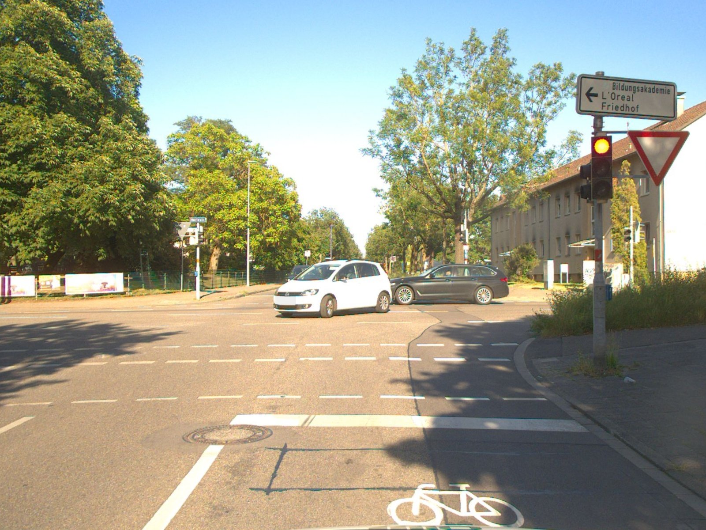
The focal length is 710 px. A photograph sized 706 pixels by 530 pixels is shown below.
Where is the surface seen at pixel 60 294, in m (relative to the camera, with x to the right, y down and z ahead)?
(-12.92, 1.23, 32.22)

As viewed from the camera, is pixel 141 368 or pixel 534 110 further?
pixel 534 110

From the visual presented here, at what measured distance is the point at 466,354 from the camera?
11.8 meters

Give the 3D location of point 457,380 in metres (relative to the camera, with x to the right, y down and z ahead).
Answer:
(1.37, 1.44, 9.25)

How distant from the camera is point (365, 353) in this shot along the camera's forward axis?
11934 mm

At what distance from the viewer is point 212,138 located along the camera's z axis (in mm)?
55485

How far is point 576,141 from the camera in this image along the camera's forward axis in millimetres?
37144

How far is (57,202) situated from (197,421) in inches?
948

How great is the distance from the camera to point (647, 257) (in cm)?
3283

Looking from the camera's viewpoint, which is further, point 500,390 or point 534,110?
point 534,110

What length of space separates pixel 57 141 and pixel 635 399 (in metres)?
28.5

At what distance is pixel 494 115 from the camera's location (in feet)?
110

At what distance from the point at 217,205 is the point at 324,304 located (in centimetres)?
3185

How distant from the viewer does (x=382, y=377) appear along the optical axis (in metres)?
9.59

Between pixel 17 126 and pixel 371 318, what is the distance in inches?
718

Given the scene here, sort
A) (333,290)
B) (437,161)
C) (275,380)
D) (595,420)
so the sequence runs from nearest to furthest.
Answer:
(595,420) < (275,380) < (333,290) < (437,161)

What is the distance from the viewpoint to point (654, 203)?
37.4 m

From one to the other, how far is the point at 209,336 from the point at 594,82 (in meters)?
9.36

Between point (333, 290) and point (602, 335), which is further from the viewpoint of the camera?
point (333, 290)

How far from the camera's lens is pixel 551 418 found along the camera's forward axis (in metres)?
7.13

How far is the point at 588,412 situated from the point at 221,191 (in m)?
45.8

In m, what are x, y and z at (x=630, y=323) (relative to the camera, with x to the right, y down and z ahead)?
(5.50, 1.10, 13.91)

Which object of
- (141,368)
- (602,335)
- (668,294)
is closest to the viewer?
(141,368)
